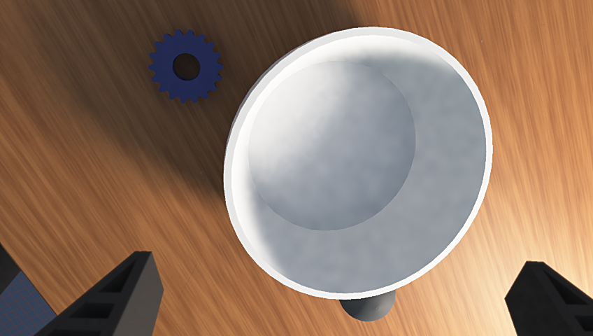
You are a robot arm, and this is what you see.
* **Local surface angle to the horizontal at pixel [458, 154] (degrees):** 80
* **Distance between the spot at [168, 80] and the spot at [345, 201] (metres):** 0.137
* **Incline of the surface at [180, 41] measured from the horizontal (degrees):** 0
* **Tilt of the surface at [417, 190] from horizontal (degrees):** 68
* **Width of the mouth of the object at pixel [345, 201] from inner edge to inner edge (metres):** 0.140
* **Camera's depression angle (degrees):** 70
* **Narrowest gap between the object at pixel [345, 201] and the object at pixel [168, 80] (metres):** 0.018
